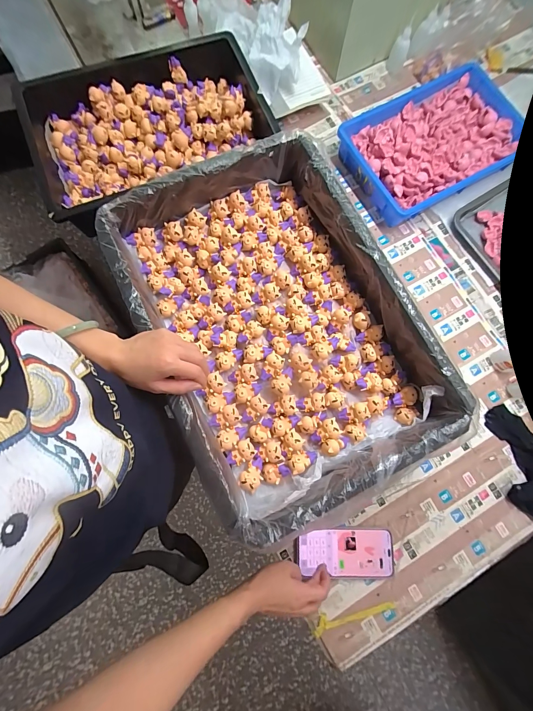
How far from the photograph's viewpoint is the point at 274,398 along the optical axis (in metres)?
0.45

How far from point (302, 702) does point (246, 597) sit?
1222mm

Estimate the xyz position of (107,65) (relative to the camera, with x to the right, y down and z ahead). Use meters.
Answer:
(-0.332, -0.607, 0.604)

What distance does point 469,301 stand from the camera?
606 mm

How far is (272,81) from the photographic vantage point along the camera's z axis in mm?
618

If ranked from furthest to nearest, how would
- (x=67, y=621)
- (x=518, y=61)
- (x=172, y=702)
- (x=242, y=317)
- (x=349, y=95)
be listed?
(x=67, y=621) → (x=518, y=61) → (x=349, y=95) → (x=242, y=317) → (x=172, y=702)

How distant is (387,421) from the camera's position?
0.46 metres

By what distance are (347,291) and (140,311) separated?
1.067 ft

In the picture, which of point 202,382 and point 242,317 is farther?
point 242,317

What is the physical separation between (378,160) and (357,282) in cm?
31.6

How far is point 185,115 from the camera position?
606 millimetres

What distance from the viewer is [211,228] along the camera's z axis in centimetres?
50.6

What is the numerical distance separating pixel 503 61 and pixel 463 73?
0.21 metres

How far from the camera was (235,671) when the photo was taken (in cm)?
109.1

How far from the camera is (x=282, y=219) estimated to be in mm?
517

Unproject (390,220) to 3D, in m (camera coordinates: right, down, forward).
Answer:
(0.267, -0.292, 0.622)

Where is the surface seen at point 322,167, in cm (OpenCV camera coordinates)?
(8.6, -29.0, 44.5)

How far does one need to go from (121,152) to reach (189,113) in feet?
0.53

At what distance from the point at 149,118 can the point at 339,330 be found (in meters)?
0.61

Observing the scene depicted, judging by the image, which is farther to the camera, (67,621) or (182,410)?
(67,621)

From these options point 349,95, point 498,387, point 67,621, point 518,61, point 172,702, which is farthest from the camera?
point 67,621

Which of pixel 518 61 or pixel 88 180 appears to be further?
pixel 518 61

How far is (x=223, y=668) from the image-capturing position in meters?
1.09
